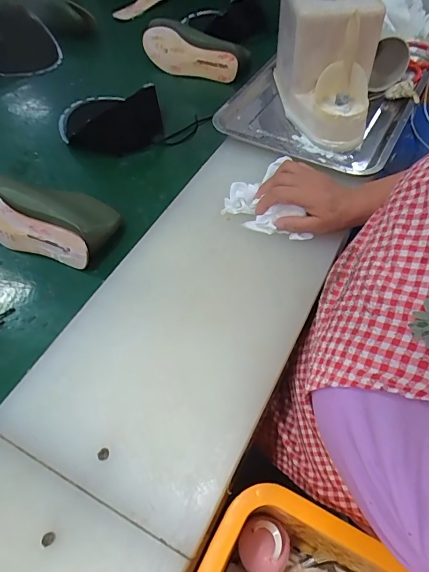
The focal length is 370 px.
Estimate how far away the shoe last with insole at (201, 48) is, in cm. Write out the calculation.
Endpoints: (142, 35), (242, 73)
Real size ≈ 23.1 cm
Size in pixels = √((242 − 142)² + (73 − 35)²) = 107 px
Depth = focal length × real size ÷ size in pixels = 370 × 23.1 ÷ 107 = 79.9 cm
